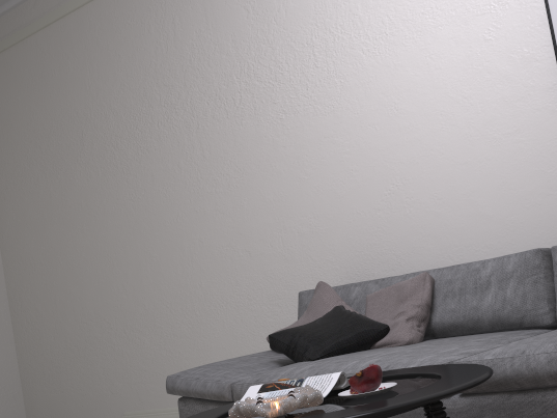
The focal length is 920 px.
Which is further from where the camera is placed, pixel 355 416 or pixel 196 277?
pixel 196 277

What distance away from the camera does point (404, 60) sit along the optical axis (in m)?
4.54

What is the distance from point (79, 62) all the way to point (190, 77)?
115 centimetres

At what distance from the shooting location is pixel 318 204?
16.4ft

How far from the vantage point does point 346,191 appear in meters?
4.84

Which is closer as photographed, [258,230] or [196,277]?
[258,230]

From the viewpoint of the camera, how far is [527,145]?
4075 millimetres

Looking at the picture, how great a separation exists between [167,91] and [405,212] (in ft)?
6.40

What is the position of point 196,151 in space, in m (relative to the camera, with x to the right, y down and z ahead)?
(-0.49, -0.35, 5.66)

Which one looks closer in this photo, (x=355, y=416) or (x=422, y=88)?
(x=355, y=416)

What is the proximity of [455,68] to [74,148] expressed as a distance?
125 inches

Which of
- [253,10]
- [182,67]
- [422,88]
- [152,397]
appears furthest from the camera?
[152,397]

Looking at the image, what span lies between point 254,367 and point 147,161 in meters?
2.28

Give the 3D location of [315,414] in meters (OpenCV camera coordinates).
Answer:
(0.10, 0.52, 2.35)

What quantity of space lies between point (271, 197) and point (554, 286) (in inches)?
78.1

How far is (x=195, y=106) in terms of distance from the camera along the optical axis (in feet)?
18.5

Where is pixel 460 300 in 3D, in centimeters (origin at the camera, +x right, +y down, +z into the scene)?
(78, 40, 392)

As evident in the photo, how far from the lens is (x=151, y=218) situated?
5.99 meters

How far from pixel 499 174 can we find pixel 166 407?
2882 mm

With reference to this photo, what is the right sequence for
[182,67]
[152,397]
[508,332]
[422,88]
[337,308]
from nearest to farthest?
[508,332], [337,308], [422,88], [182,67], [152,397]

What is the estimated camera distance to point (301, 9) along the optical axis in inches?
197

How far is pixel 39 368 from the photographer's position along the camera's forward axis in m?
7.00

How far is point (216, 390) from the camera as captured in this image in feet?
12.7
